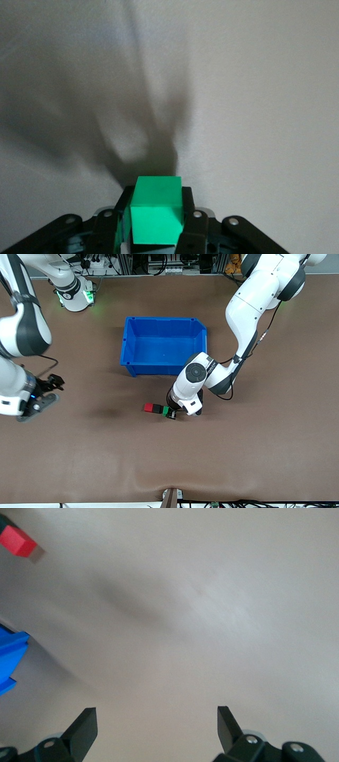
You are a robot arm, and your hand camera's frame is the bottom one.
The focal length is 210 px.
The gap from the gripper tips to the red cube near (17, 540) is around 0.400 m.
